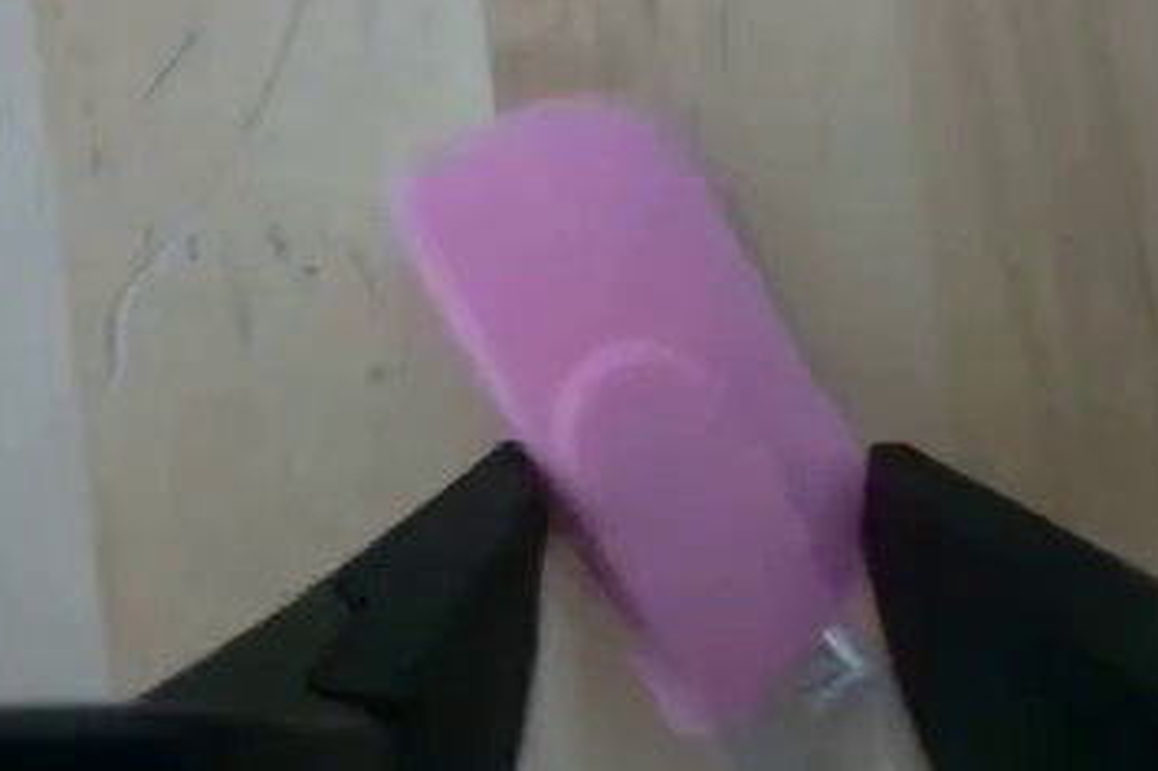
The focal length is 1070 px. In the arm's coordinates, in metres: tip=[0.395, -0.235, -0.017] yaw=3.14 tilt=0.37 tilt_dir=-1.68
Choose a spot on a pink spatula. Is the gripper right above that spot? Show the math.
Pink spatula: pixel (618, 378)
Going straight down, the gripper lands at: (708, 490)
Gap right in the picture ~ -0.009 m
Gap up in the picture ~ 0.012 m
Picture right, in the arm's axes = (cos(yaw), sin(yaw)) = (cos(3.14), sin(3.14)) = (-1.000, 0.002)
Picture up, in the arm's axes = (-sin(yaw), cos(yaw)) = (-0.002, -1.000)
Move = gap right * picture right + gap up * picture up = -0.009 * (-1.000, 0.002) + 0.012 * (-0.002, -1.000) = (0.009, -0.012) m
Target = tip + move = (0.395, -0.235) + (0.009, -0.012) = (0.404, -0.247) m
Distance to move = sqrt(0.009**2 + (-0.012)**2) = 0.015 m
Lined up (within 0.02 m)? 0.015 < 0.02, so yes
